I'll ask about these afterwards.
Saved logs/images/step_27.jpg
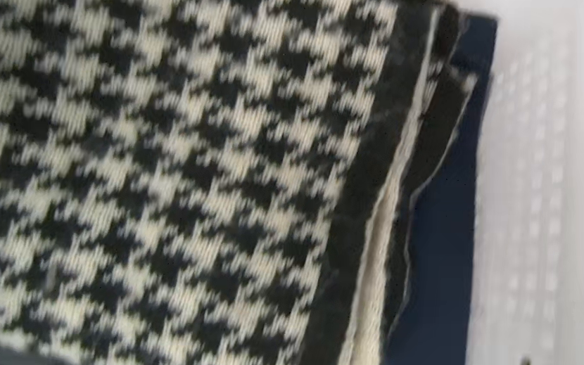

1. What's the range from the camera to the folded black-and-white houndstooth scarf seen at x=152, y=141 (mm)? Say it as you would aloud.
two hundred thirty-four millimetres
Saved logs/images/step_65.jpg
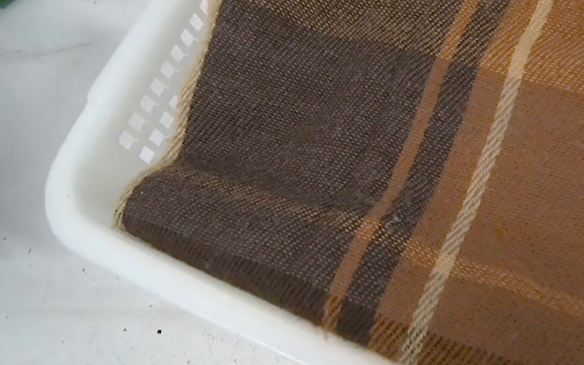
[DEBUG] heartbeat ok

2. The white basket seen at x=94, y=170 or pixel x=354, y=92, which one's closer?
pixel x=354, y=92
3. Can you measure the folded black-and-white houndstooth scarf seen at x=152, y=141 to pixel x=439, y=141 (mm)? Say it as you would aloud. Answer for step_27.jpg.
one hundred thirty-six millimetres
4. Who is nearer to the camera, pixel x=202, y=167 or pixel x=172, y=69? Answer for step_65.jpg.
pixel x=202, y=167
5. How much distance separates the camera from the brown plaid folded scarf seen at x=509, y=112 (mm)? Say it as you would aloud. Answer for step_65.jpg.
one hundred eighty-nine millimetres
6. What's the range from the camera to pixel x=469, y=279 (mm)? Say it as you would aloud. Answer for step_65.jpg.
one hundred sixty-eight millimetres
